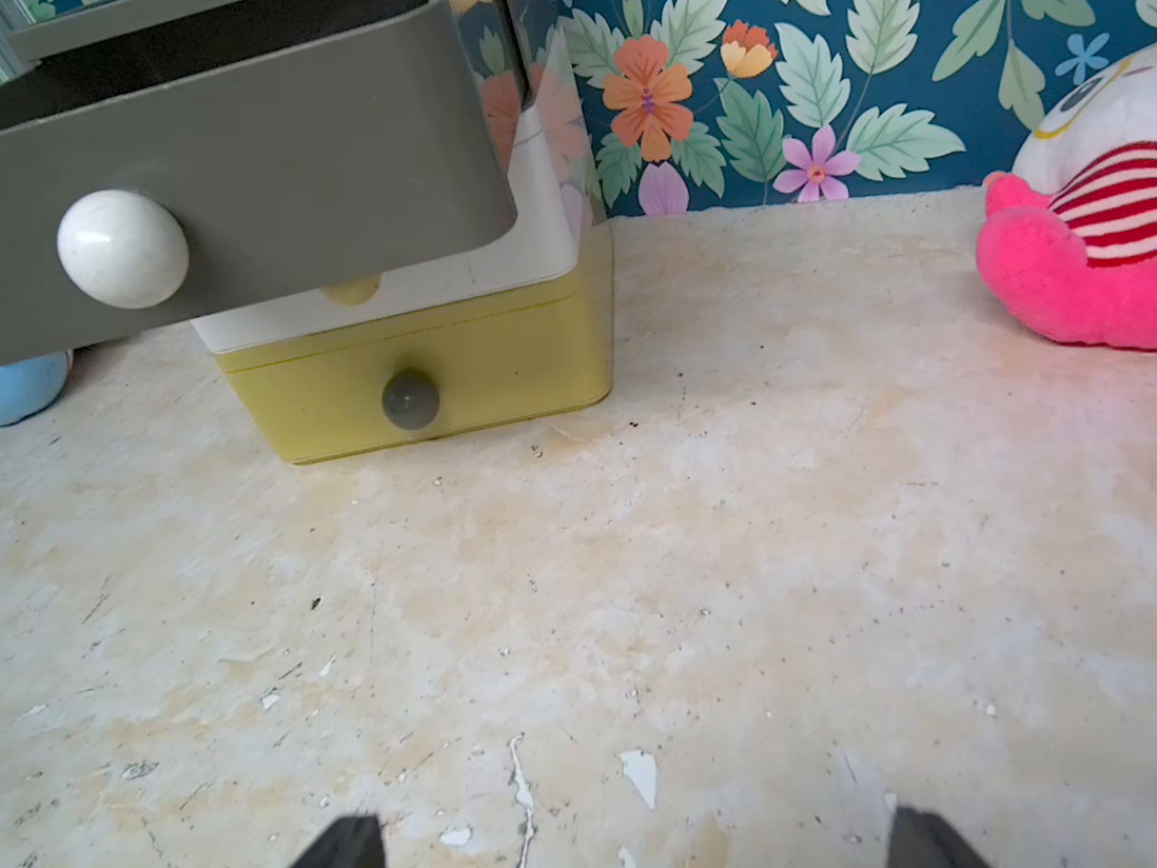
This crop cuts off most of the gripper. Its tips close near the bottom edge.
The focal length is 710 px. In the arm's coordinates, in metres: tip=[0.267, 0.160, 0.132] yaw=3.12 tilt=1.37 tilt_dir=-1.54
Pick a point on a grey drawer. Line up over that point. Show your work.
Grey drawer: at (262, 90)
Going straight down, the gripper lands: below the picture
Gap right in the picture ~ -0.077 m
Gap up in the picture ~ 0.149 m
Picture right, in the arm's axes = (cos(yaw), sin(yaw)) = (cos(3.12), sin(3.12)) = (-1.000, 0.022)
Picture up, in the arm's axes = (-sin(yaw), cos(yaw)) = (-0.022, -1.000)
Move = gap right * picture right + gap up * picture up = -0.077 * (-1.000, 0.022) + 0.149 * (-0.022, -1.000) = (0.074, -0.151) m
Target = tip + move = (0.267, 0.160) + (0.074, -0.151) = (0.341, 0.009) m
Distance to move = sqrt(0.074**2 + (-0.151)**2) = 0.168 m
Lined up before moving (within 0.02 m)? 0.168 >= 0.02, so no
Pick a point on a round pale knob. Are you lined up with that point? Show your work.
Round pale knob: at (122, 248)
Going straight down, the gripper lands: below the picture
Gap right in the picture ~ -0.122 m
Gap up in the picture ~ 0.129 m
Picture right, in the arm's axes = (cos(yaw), sin(yaw)) = (cos(3.12), sin(3.12)) = (-1.000, 0.022)
Picture up, in the arm's axes = (-sin(yaw), cos(yaw)) = (-0.022, -1.000)
Move = gap right * picture right + gap up * picture up = -0.122 * (-1.000, 0.022) + 0.129 * (-0.022, -1.000) = (0.119, -0.132) m
Target = tip + move = (0.267, 0.160) + (0.119, -0.132) = (0.386, 0.028) m
Distance to move = sqrt(0.119**2 + (-0.132)**2) = 0.178 m
Lined up (within 0.02 m)? 0.178 >= 0.02, so no
